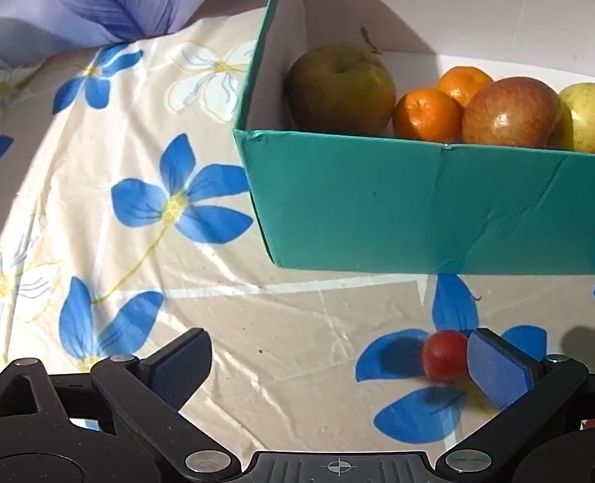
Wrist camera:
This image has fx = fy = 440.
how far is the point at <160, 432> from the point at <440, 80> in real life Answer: Just about 27.8cm.
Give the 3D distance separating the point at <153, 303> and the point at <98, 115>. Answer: About 18.5cm.
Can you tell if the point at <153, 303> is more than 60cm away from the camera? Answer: no
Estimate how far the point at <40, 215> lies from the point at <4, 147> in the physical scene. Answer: Straight line: 11.2cm.
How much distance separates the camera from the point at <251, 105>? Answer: 17.8cm or so.
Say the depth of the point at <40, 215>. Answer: Close to 28.6cm.
